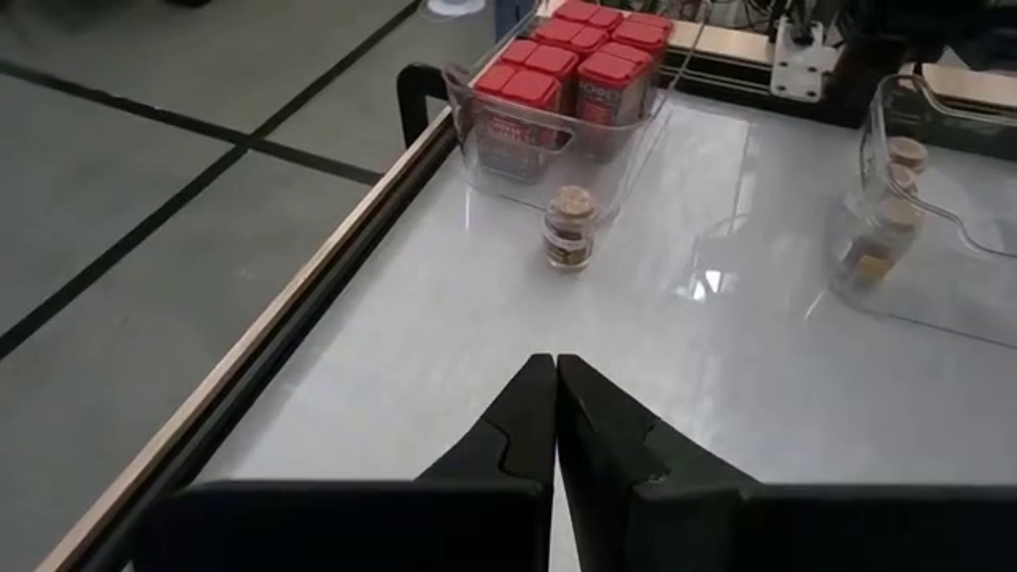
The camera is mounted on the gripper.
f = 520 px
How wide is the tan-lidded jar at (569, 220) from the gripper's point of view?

1.4in

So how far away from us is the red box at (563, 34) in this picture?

19.5in

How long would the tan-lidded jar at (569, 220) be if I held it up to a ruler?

2.5in

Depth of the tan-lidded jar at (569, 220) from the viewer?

15.0in

